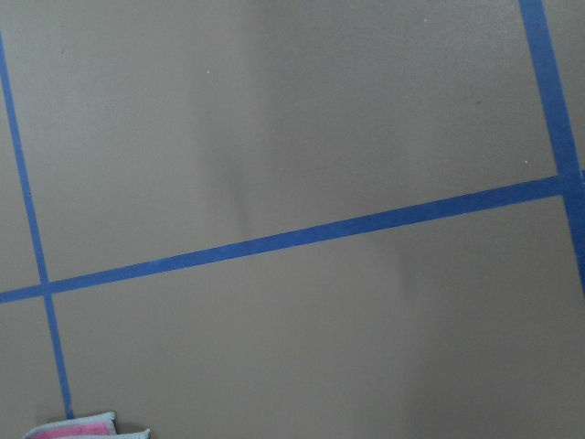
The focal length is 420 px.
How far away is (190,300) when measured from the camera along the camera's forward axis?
0.31m

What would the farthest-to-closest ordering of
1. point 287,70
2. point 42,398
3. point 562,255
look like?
point 42,398, point 287,70, point 562,255

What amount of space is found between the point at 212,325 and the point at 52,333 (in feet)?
0.54

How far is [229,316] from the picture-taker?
295 mm

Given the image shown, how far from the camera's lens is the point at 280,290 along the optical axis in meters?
0.28

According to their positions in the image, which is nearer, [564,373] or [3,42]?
[564,373]

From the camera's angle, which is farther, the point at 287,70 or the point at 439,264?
the point at 287,70

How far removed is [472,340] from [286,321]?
113mm

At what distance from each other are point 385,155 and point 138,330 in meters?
0.23

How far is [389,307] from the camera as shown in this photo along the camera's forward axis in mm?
251

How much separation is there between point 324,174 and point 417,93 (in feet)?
0.23

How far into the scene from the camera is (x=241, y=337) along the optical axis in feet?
0.96

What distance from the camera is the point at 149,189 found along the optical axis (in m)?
0.32

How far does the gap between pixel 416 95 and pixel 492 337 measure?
14.1cm

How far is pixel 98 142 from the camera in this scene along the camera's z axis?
335 millimetres

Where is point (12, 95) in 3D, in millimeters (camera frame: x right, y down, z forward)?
(-248, -108, 371)

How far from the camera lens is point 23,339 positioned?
0.38 m

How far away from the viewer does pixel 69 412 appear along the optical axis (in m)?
0.36

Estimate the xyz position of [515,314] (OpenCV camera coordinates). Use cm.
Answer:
(12.0, 5.1, 22.5)

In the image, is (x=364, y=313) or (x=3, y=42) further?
(x=3, y=42)

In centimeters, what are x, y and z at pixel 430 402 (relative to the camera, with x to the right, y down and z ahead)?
(8.0, 10.7, 24.5)

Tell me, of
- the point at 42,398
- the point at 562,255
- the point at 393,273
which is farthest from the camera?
the point at 42,398

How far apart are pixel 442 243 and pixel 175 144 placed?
0.639 ft
